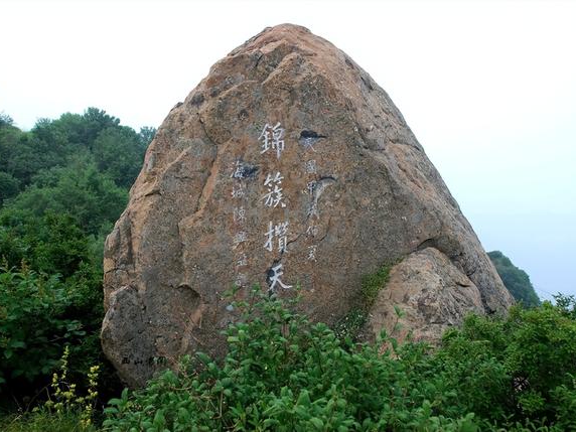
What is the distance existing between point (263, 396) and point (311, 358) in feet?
1.19

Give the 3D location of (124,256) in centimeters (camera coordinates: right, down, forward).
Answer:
(-139, 34, 535)

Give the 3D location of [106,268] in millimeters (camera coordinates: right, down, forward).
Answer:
(-1571, 452, 5448)

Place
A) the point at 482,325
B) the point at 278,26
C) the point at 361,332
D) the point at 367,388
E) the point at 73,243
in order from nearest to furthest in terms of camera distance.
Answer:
1. the point at 367,388
2. the point at 482,325
3. the point at 361,332
4. the point at 278,26
5. the point at 73,243

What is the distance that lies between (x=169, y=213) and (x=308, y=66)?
1.72 meters

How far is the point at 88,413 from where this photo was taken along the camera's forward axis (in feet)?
13.6

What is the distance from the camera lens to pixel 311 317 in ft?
16.8

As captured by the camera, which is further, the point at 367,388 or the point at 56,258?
the point at 56,258

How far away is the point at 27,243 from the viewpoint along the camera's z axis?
23.0ft

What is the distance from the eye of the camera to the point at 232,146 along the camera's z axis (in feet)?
17.7

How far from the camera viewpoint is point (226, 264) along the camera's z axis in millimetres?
5170

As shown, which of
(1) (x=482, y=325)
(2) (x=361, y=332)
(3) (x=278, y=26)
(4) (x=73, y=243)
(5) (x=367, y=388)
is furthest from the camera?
(4) (x=73, y=243)

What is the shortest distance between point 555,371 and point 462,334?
676mm

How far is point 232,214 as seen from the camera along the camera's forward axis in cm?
526

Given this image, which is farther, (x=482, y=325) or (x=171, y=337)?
(x=171, y=337)

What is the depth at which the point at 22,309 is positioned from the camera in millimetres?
5020

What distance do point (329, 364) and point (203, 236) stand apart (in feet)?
8.40

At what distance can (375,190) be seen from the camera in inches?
208

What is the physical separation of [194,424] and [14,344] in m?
2.79

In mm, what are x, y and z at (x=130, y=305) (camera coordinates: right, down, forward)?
(-1290, 734, 5162)

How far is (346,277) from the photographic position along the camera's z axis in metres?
5.21

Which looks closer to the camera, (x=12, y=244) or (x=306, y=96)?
(x=306, y=96)

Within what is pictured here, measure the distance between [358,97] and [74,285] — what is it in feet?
10.6
